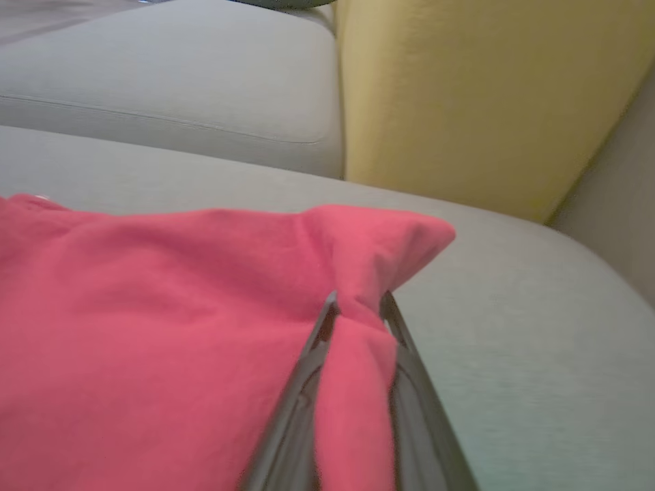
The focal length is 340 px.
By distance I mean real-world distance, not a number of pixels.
distance from the spot at pixel [631, 421] to the spot at pixel [497, 422]:
9.1 cm
the spot at pixel [631, 421] vs the spot at pixel [67, 121] nearer:
the spot at pixel [631, 421]
farther object (the spot at pixel [333, 121] | the spot at pixel [497, 422]):
the spot at pixel [333, 121]
